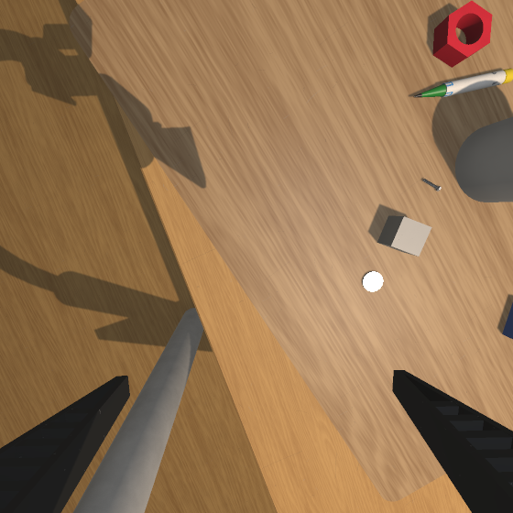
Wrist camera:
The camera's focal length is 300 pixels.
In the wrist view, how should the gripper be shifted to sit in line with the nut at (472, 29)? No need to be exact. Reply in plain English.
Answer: About 19 cm to the right and 22 cm up.
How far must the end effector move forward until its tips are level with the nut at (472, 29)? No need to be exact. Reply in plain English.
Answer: 21 cm in the pointing direction.
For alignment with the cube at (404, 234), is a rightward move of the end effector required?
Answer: yep
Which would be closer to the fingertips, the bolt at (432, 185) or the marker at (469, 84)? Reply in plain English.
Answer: My pick is the bolt.
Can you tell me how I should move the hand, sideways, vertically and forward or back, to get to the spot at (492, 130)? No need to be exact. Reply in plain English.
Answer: I'd say 21 cm to the right, 13 cm up and 18 cm forward.
